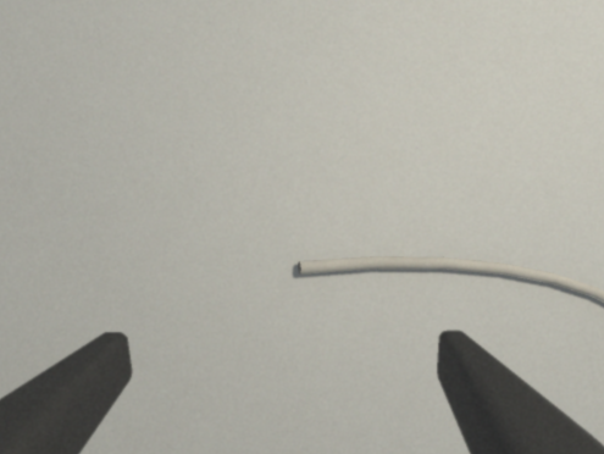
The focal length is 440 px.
**So how far away from us is the spot at pixel <338, 230> in this picture (m)?**
about 0.203 metres

**Let me check the distance from the spot at pixel <348, 391> to the spot at pixel <483, 77>. (in m)**
about 0.187 metres

**Give me the range from the camera to the spot at pixel <348, 391>. (in m)**
about 0.187 metres

